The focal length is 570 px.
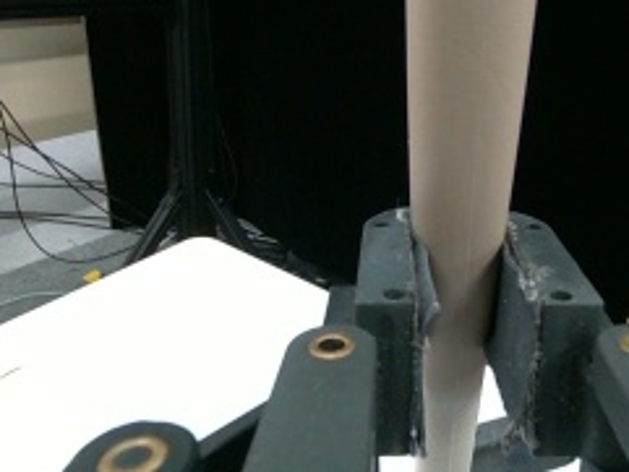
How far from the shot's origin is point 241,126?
152.4 centimetres

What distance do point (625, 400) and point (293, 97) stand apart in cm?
136.6

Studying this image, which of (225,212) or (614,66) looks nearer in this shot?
(614,66)

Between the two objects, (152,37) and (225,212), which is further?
(225,212)

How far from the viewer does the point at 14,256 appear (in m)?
1.829

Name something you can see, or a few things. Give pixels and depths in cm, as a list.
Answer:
- beige shaft [460,165]: 8.2 cm

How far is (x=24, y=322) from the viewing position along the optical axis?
544mm

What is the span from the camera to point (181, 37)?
136.4 centimetres

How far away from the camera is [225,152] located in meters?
1.584

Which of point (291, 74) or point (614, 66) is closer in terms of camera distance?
point (614, 66)

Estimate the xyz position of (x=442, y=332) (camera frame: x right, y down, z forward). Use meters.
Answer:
(0.024, 0.018, 0.102)

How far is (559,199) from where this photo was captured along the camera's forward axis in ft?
3.428

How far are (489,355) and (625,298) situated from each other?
109.2 cm

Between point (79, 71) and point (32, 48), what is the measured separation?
0.141 meters

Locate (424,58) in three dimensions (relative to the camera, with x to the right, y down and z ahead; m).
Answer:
(0.015, -0.024, 0.075)

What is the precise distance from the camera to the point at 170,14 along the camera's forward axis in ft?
4.422

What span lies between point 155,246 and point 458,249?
61.79 inches

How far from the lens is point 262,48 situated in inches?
54.36
